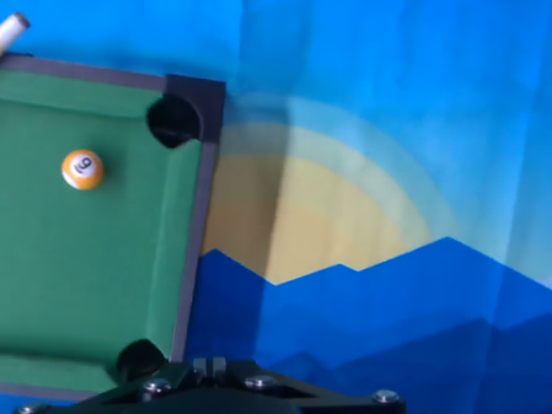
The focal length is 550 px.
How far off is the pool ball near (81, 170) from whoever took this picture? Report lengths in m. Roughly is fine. It's roughly 0.35 meters from the lens.
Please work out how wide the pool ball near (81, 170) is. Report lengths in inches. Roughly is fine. About 1 inch.
